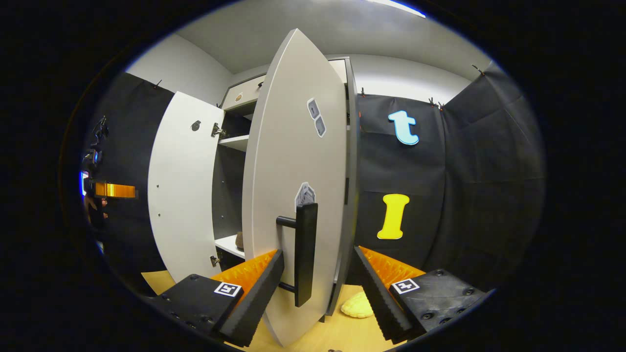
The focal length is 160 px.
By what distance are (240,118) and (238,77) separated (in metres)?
1.653

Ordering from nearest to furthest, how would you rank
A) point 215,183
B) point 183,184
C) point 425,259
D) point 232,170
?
point 183,184, point 215,183, point 232,170, point 425,259

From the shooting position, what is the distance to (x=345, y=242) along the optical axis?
0.318 metres

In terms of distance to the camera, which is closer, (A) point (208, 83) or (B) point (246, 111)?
(B) point (246, 111)

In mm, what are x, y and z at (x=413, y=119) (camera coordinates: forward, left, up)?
(827, -672, 469)

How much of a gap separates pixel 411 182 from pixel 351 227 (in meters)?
0.715

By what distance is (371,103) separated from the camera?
2.952ft

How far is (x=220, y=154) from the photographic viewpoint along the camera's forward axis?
0.539 meters

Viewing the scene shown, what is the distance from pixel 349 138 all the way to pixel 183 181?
526 mm

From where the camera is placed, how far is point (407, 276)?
0.234ft

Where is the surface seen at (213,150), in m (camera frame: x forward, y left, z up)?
(0.497, 0.383, 0.129)

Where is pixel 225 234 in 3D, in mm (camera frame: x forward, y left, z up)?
(568, 390, -274)

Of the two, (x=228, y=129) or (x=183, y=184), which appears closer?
(x=183, y=184)

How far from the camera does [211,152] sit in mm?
488

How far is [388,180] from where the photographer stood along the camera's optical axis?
2.778 ft

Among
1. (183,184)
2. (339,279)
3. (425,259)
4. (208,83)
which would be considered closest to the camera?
(339,279)

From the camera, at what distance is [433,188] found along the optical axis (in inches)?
30.44

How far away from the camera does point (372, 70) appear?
100.1 centimetres

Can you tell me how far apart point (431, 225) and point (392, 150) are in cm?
60.7

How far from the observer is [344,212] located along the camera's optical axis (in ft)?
1.071

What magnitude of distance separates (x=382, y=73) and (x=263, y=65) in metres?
1.449

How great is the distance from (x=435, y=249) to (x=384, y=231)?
42.2cm

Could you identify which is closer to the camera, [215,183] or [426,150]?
[215,183]
